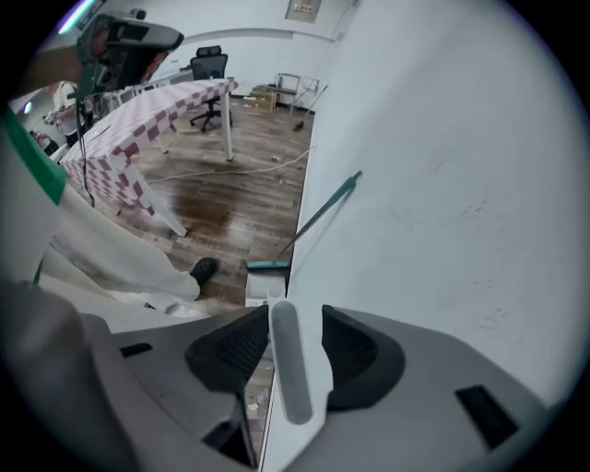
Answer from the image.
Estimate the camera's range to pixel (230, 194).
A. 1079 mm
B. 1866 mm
A. 1079 mm
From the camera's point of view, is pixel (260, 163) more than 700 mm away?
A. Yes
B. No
A. Yes
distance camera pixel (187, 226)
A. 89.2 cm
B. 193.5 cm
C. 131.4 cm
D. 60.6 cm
A. 89.2 cm
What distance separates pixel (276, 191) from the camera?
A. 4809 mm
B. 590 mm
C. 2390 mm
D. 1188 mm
D. 1188 mm
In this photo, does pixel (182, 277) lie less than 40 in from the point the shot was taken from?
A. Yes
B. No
A. Yes
